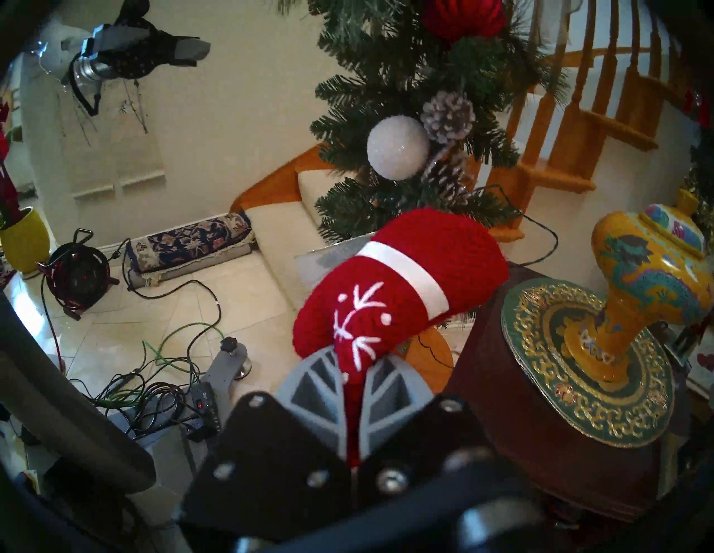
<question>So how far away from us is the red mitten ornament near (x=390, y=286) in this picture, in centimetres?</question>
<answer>9.5 cm</answer>
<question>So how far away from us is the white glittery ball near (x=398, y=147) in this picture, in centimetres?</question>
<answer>26.8 cm</answer>
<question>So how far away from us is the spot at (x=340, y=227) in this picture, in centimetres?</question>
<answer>41.0 cm</answer>
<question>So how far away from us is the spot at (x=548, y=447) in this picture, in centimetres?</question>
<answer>19.8 cm</answer>
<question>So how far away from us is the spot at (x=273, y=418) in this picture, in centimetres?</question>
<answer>7.0 cm</answer>
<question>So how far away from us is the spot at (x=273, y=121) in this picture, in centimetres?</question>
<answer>147.5 cm</answer>
